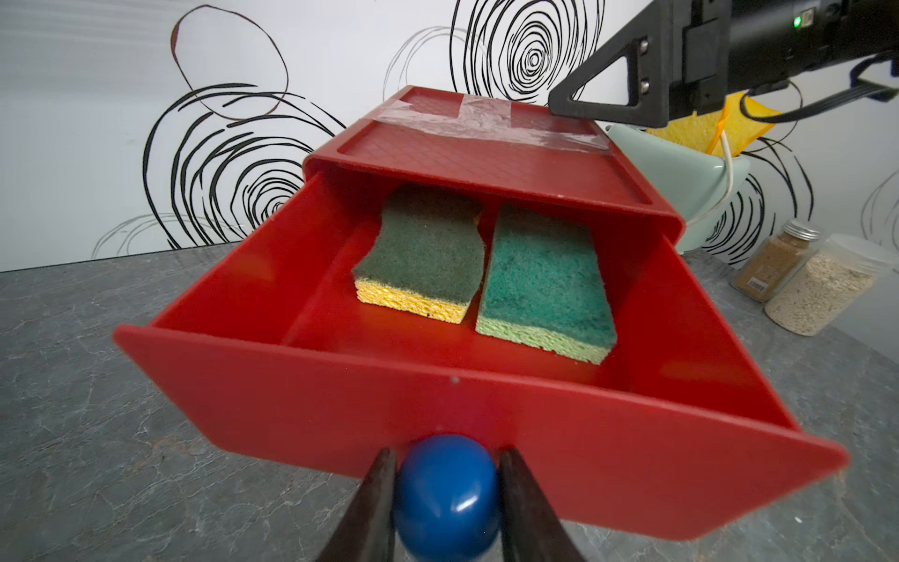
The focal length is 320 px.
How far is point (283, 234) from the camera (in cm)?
14.1
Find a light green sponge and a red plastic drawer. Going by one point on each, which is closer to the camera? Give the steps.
Light green sponge: at (544, 305), depth ≈ 16.9 cm
Red plastic drawer: at (660, 441), depth ≈ 8.4 cm
Comparison: 8.4 < 16.9
Answer: red plastic drawer
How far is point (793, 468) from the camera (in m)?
0.083
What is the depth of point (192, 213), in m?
0.466
